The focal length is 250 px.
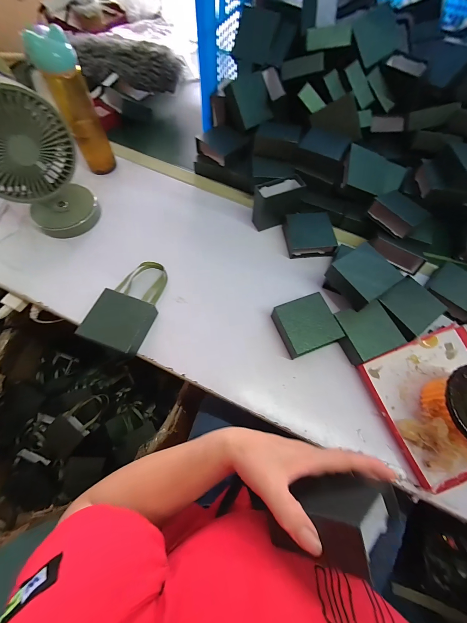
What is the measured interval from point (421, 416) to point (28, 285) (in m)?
0.705

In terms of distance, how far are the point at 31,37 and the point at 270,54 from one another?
0.447m

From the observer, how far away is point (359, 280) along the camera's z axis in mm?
414

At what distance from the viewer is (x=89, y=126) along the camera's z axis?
0.512 metres

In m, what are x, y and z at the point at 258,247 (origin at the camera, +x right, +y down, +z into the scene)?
(0.058, -0.143, 0.558)

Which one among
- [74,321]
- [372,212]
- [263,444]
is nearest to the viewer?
[263,444]

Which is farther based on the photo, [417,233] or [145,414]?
[145,414]

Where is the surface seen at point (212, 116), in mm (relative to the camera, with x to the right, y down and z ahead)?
(-49, -469, 602)

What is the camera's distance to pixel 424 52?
0.518 m

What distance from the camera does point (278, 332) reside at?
446mm

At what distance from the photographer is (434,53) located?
0.503 meters

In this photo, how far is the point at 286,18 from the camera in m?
0.543

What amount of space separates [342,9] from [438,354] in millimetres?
854

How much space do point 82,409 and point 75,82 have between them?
0.745 metres

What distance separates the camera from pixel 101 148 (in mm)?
546

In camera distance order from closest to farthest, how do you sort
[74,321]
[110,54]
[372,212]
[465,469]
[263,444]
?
[263,444] < [465,469] < [74,321] < [372,212] < [110,54]

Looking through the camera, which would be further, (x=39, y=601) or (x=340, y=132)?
(x=340, y=132)

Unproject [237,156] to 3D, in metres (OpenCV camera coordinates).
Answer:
(0.010, -0.335, 0.542)

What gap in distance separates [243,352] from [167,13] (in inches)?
46.38

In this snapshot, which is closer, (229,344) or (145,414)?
(229,344)

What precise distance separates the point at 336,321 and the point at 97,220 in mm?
520

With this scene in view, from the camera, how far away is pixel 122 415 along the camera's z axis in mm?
760

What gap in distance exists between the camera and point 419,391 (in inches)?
15.79
